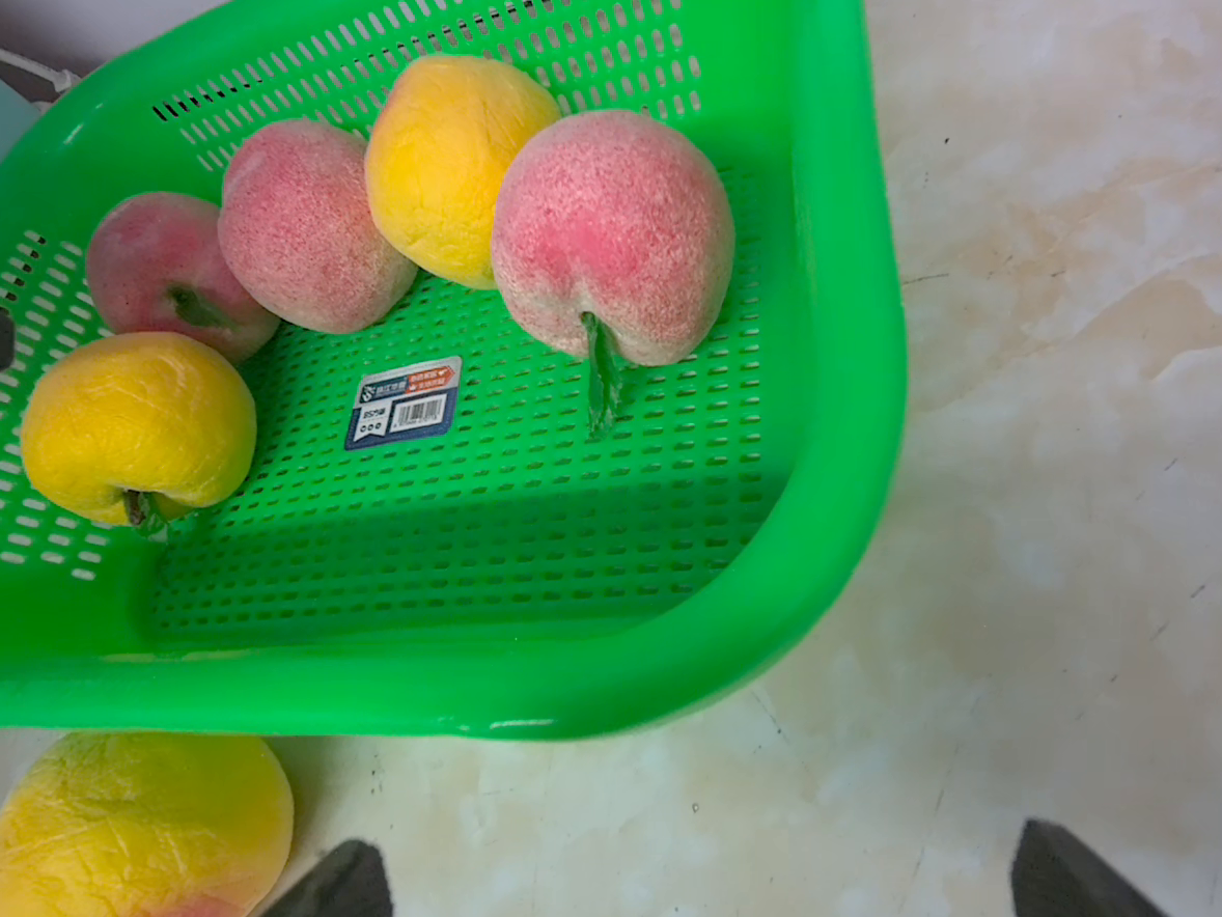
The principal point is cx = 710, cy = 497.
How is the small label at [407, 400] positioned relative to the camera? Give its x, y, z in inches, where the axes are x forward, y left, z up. (11.8, 5.0, 1.2)
